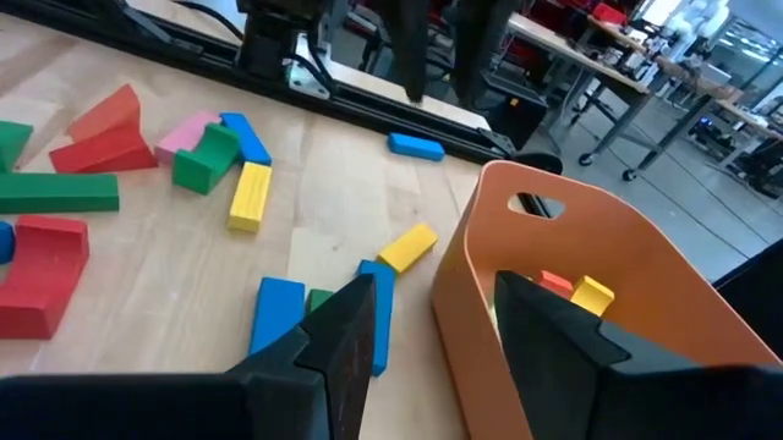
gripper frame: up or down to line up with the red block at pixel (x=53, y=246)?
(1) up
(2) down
(2)
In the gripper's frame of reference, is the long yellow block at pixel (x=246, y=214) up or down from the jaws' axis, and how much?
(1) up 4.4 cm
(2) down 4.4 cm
(2)
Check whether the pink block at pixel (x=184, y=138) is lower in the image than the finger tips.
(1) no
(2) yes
(1)
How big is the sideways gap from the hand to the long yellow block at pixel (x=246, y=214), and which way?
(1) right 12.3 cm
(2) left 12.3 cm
(2)
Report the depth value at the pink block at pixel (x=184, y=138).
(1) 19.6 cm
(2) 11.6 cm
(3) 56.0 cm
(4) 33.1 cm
(4)
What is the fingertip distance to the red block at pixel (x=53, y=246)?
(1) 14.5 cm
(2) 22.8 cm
(2)
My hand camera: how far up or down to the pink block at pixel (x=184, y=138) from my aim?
up 0.5 cm
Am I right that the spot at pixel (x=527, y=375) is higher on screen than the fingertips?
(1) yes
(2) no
(2)
